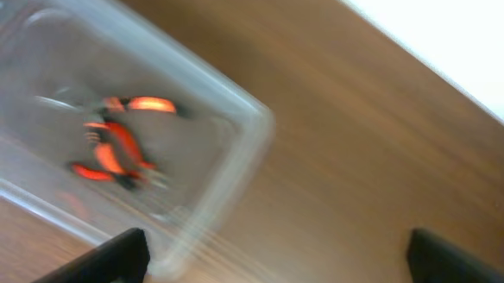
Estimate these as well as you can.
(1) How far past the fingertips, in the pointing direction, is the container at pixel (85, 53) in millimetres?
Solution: 273
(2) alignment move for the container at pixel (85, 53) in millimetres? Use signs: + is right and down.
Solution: [-229, -27]
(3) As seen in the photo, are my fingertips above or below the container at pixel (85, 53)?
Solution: below
